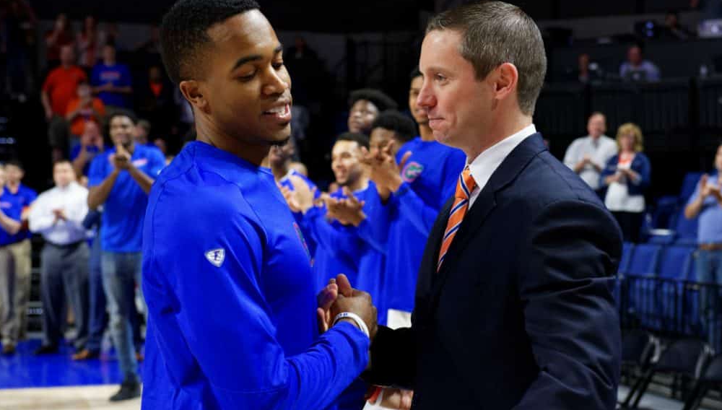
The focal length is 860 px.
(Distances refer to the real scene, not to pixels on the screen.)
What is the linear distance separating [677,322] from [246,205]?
6167 millimetres

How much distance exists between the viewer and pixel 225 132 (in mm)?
1970

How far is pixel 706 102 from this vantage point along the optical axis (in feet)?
38.1

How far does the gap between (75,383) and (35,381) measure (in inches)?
16.4

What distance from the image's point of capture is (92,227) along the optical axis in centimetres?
932

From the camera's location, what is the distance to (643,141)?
12035 millimetres

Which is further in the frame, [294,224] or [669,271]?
[669,271]

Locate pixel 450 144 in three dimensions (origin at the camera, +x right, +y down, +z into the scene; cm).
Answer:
(21, -14, 202)

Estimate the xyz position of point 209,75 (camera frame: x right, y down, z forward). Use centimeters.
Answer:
(-33, -29, 190)

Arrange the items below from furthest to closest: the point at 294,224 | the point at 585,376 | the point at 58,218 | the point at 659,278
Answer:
the point at 58,218 → the point at 659,278 → the point at 294,224 → the point at 585,376

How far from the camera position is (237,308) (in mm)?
1717

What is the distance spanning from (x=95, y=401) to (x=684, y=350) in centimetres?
461

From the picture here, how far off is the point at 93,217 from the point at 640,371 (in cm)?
537

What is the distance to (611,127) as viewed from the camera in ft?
40.5

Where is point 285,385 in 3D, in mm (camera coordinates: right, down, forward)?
(-155, 369, 1769)

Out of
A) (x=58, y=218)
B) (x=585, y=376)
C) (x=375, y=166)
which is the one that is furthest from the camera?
(x=58, y=218)

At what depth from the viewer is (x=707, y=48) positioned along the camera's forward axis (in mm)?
12649

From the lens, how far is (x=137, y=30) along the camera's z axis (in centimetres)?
1584

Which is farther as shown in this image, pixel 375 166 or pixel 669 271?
pixel 669 271

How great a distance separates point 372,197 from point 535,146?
322 centimetres

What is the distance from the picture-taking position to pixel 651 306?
7.56m

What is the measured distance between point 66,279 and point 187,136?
3.69 meters

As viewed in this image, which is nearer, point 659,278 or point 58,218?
point 659,278
